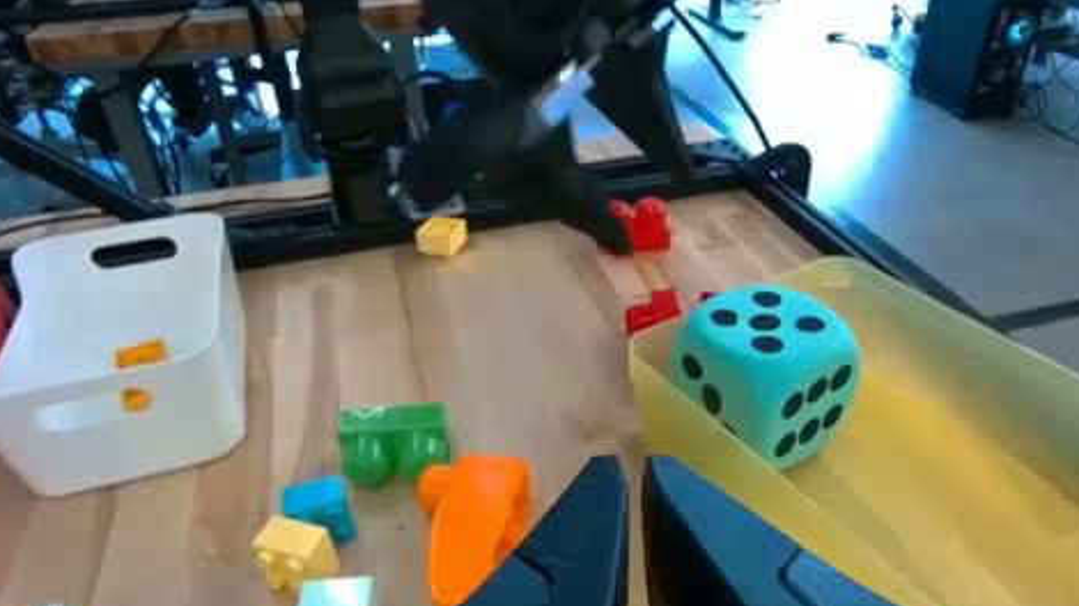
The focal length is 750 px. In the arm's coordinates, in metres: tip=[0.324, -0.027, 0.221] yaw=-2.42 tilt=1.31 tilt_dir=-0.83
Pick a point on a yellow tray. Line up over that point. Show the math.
Yellow tray: pixel (1004, 496)
Where the gripper would land: below the picture
Error right in the picture ≈ 0.211 m
Error up in the picture ≈ 0.220 m
Picture right, in the arm's axes = (cos(yaw), sin(yaw)) = (cos(-2.42), sin(-2.42)) = (-0.751, -0.661)
Picture up, in the arm's axes = (-sin(yaw), cos(yaw)) = (0.661, -0.751)
Move = error right · picture right + error up · picture up = 0.211 · (-0.751, -0.661) + 0.220 · (0.661, -0.751) = (-0.013, -0.305) m
Target = tip + move = (0.324, -0.027) + (-0.013, -0.305) = (0.311, -0.332) m
Length of the move = √((-0.013)² + (-0.305)²) = 0.305 m
Lined up before the move (within 0.02 m)? 0.305 ≥ 0.02, so no
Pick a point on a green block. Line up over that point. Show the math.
Green block: pixel (391, 434)
Where the gripper would land: below the picture
Error right in the picture ≈ -0.132 m
Error up in the picture ≈ 0.249 m
Picture right, in the arm's axes = (cos(yaw), sin(yaw)) = (cos(-2.42), sin(-2.42)) = (-0.751, -0.661)
Picture up, in the arm's axes = (-sin(yaw), cos(yaw)) = (0.661, -0.751)
Move = error right · picture right + error up · picture up = -0.132 · (-0.751, -0.661) + 0.249 · (0.661, -0.751) = (0.264, -0.100) m
Target = tip + move = (0.324, -0.027) + (0.264, -0.100) = (0.588, -0.127) m
Length of the move = √(0.264² + (-0.100)²) = 0.282 m
Lined up before the move (within 0.02 m)? 0.282 ≥ 0.02, so no
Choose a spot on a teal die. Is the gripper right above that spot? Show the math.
Teal die: pixel (765, 354)
Where the gripper would land: below the picture
Error right in the picture ≈ 0.076 m
Error up in the picture ≈ 0.242 m
Picture right, in the arm's axes = (cos(yaw), sin(yaw)) = (cos(-2.42), sin(-2.42)) = (-0.751, -0.661)
Picture up, in the arm's axes = (-sin(yaw), cos(yaw)) = (0.661, -0.751)
Move = error right · picture right + error up · picture up = 0.076 · (-0.751, -0.661) + 0.242 · (0.661, -0.751) = (0.103, -0.232) m
Target = tip + move = (0.324, -0.027) + (0.103, -0.232) = (0.427, -0.259) m
Length of the move = √(0.103² + (-0.232)²) = 0.254 m
Lined up (within 0.02 m)? 0.254 ≥ 0.02, so no
